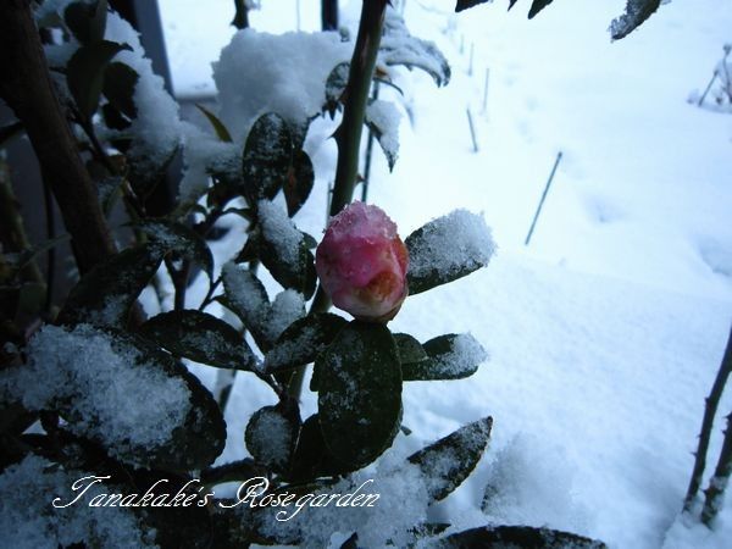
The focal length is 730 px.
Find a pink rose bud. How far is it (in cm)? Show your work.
Position in the image: (364, 264)
Edge pixels: (350, 204), (376, 321)
Size in the image = sqrt((376 - 350)^2 + (321 - 204)^2) = 120 px
Physical size ≈ 3.8 cm
Distance = focal length * physical size / size in the image = 730 * 3.8 / 120 = 23.1 cm
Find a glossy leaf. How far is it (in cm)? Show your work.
Position in the image: (360, 393)
Edge pixels: (355, 469), (364, 322)
Size in the image = sqrt((364 - 355)^2 + (469 - 322)^2) = 147 px
Physical size ≈ 4.7 cm
Distance = focal length * physical size / size in the image = 730 * 4.7 / 147 = 23.3 cm
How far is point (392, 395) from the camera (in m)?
0.231
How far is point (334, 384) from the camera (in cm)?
23.3
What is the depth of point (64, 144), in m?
0.275
